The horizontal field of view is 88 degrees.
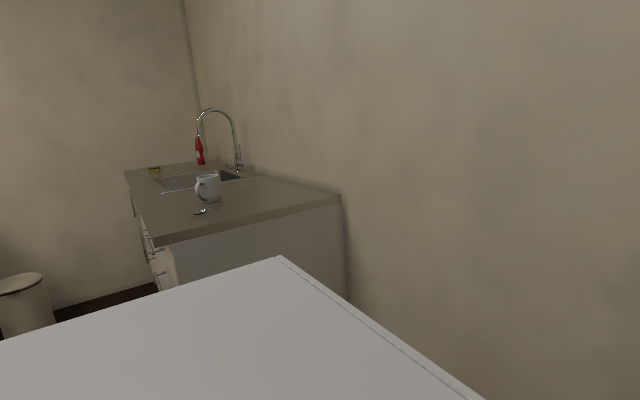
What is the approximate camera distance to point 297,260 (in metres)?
1.140

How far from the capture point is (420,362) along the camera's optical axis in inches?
3.88

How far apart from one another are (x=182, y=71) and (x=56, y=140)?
3.155 ft

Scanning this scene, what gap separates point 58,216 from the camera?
225.7cm

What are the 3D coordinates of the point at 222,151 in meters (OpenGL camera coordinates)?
(-0.692, 0.344, -2.354)

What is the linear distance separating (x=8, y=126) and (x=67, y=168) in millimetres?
377

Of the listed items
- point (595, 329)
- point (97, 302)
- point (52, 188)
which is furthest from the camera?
point (97, 302)

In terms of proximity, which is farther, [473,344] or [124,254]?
[124,254]

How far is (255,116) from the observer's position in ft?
5.648

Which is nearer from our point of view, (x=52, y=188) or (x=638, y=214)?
(x=638, y=214)

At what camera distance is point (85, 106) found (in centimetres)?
223.2

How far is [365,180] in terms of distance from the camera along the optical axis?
106.1 centimetres

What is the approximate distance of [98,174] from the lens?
7.668 ft

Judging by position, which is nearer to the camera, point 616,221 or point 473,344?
point 616,221

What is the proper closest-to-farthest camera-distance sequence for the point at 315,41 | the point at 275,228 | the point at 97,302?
the point at 275,228 < the point at 315,41 < the point at 97,302

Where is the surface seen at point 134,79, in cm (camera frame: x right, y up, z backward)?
(-131.7, 85.5, -235.4)

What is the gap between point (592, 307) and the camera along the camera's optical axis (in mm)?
591

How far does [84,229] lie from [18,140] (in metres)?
0.679

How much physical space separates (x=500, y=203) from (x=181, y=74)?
2.496 metres

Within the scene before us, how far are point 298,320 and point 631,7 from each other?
0.658 meters

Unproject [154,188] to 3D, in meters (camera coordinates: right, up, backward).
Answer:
(-0.783, 0.054, -1.570)

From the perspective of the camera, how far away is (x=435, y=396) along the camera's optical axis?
0.087 meters

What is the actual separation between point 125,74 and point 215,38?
2.618 feet
